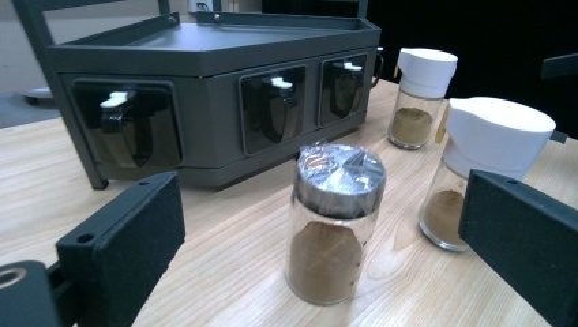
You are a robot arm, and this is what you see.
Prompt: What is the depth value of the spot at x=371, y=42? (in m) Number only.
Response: 0.363

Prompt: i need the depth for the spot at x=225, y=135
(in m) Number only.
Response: 0.270

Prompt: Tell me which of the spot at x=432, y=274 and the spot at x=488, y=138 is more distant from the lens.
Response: spot at x=432, y=274

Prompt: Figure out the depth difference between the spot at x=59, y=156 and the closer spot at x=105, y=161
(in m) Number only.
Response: 0.071

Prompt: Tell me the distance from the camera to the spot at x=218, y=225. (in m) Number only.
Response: 0.268

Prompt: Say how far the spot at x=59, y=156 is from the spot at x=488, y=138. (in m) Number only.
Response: 0.434

